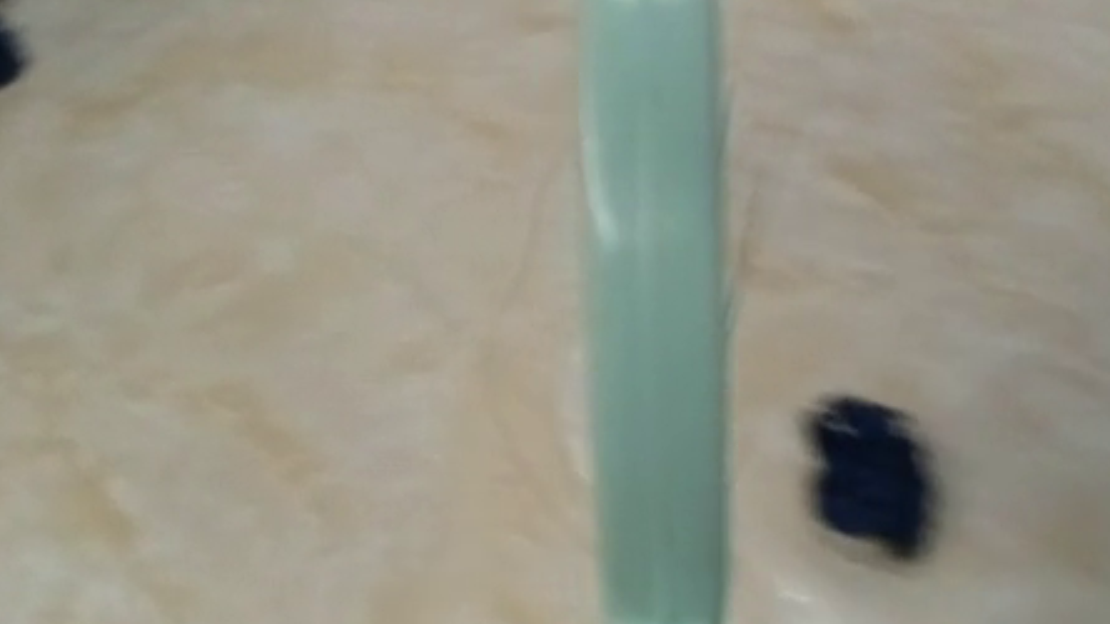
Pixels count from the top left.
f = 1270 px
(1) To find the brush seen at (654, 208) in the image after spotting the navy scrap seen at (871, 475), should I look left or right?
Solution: left
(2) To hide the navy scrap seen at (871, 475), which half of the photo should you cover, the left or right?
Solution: right
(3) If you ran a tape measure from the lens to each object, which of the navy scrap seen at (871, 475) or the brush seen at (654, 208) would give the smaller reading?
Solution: the brush
